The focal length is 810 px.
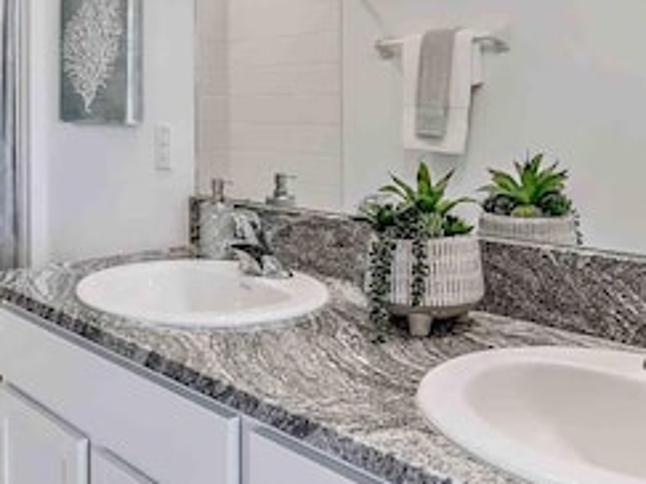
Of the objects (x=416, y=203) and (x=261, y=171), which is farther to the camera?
(x=261, y=171)

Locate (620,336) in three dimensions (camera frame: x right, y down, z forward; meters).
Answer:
(0.41, 0.12, 1.16)

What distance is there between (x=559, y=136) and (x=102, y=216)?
139 centimetres

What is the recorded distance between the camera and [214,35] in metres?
1.83

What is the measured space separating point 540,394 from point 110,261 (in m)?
1.02

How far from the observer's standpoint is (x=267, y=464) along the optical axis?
0.97m

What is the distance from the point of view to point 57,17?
237 cm

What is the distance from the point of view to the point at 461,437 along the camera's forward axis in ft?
2.65

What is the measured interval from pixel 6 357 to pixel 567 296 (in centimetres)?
103

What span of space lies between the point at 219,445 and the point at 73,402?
0.42m

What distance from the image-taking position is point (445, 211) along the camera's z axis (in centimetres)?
130

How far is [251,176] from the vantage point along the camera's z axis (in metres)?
1.81

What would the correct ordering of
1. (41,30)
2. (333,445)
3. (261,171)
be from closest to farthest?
(333,445)
(261,171)
(41,30)

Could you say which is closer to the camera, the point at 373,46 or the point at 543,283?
the point at 543,283

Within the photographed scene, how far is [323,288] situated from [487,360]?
1.55 feet

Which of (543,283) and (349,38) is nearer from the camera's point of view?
(543,283)

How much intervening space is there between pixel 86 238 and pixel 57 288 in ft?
2.89

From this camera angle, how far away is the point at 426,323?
3.88 feet

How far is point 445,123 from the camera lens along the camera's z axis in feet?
4.61

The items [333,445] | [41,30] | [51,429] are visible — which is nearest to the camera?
[333,445]

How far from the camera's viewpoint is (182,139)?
1.95 metres

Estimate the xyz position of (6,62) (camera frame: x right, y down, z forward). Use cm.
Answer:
(-100, -56, 245)

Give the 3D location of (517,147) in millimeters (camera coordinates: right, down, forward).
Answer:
(313, -157, 1329)
